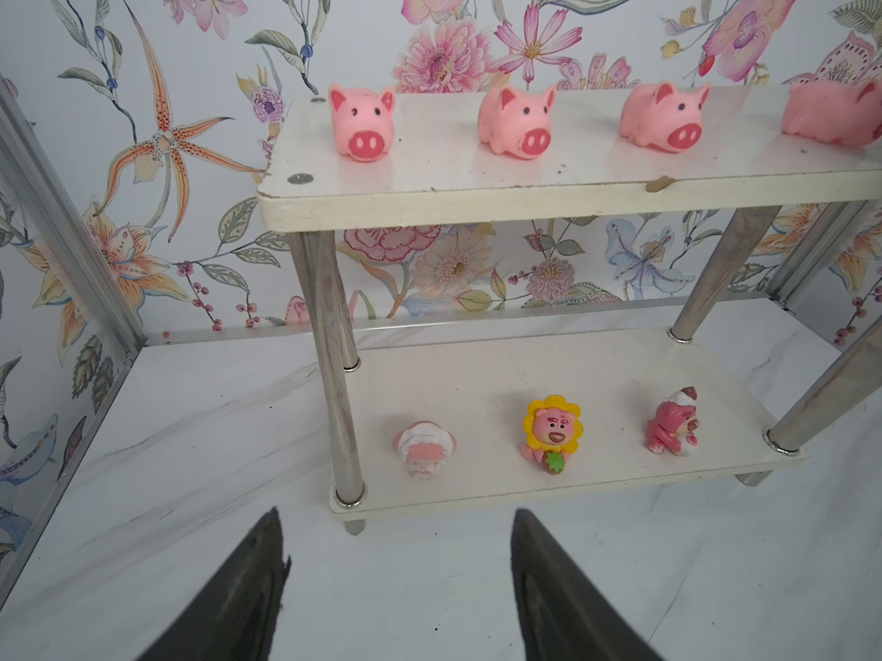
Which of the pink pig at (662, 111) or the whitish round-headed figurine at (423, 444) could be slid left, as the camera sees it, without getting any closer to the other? The whitish round-headed figurine
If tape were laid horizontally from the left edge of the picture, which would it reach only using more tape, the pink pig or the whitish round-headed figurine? The pink pig
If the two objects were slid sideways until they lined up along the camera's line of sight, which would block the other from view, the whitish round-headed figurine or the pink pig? The pink pig
